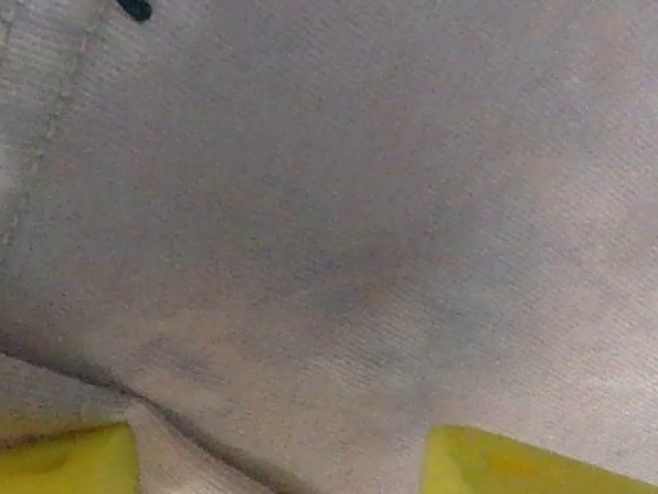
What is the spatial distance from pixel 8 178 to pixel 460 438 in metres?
0.057

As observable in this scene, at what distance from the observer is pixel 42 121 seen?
0.069 metres

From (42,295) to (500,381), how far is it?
6.3 cm

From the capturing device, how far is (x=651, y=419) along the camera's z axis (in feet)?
0.389

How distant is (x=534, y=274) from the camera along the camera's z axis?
98mm

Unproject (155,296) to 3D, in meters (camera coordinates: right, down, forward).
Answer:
(-0.020, 0.006, 0.083)

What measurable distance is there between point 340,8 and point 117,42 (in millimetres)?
23

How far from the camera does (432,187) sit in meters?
0.087

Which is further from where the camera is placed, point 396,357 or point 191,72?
point 396,357

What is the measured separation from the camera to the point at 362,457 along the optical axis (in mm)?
105

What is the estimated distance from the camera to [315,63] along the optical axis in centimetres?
7.6

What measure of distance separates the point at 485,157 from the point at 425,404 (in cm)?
3.7

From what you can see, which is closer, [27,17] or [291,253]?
[27,17]

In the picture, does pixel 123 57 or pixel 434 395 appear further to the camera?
pixel 434 395

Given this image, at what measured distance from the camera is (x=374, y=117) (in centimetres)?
8.1

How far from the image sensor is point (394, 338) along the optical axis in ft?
0.317

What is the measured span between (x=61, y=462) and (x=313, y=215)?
0.038 meters

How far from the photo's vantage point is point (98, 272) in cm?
7.9

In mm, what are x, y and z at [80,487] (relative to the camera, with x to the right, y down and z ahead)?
(-25, 24, 73)

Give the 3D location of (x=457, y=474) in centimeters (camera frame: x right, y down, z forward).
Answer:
(1.3, 2.4, 8.0)

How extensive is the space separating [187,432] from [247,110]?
0.043 m
